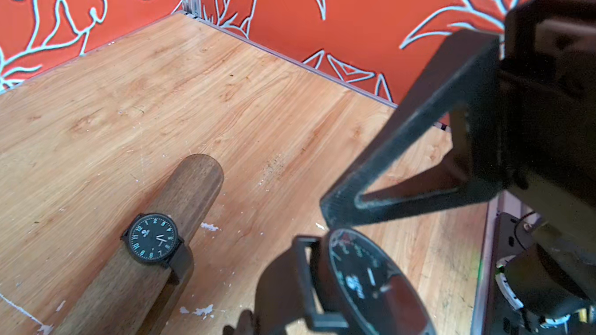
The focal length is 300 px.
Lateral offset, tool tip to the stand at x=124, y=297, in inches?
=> left by 4.0
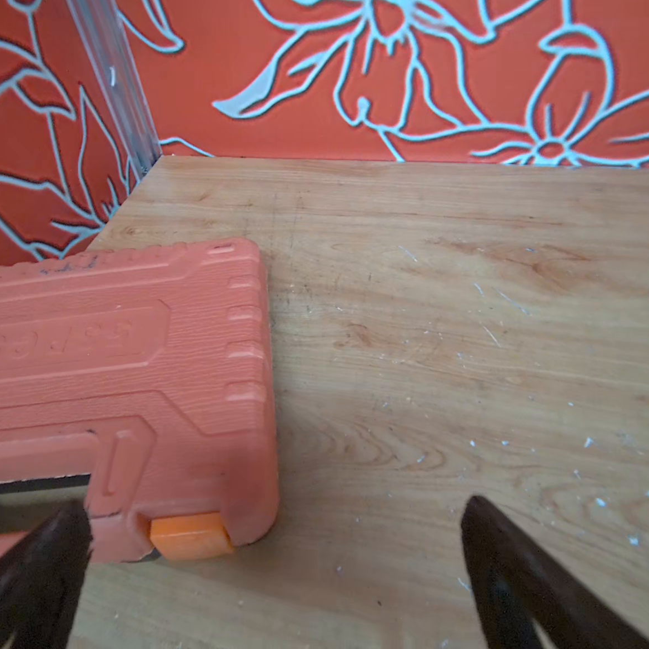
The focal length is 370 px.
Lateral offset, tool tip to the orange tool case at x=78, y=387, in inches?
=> left by 4.2
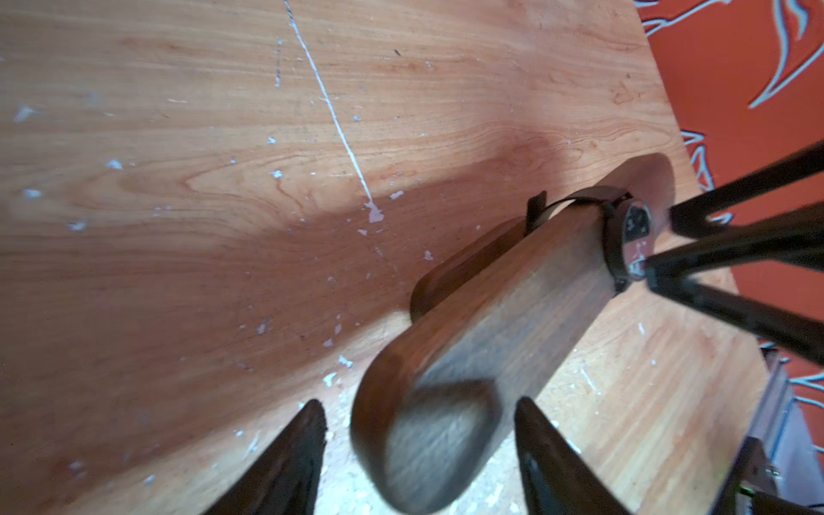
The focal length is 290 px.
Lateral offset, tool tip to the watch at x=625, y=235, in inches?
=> right by 3.9
